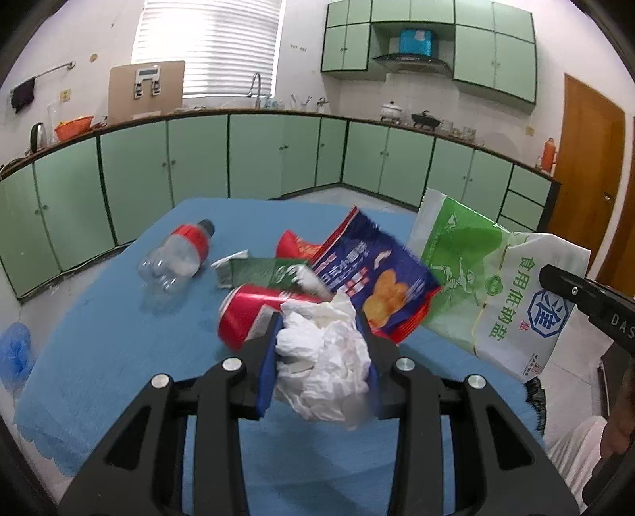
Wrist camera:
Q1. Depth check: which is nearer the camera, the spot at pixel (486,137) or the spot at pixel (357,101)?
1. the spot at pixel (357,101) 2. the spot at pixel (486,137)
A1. 2.

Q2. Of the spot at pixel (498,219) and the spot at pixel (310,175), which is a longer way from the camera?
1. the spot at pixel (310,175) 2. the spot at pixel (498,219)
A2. 1.

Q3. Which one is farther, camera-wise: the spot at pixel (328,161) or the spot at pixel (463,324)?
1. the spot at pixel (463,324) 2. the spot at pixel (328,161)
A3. 2.

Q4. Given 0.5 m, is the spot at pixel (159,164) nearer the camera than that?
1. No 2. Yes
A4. 1.

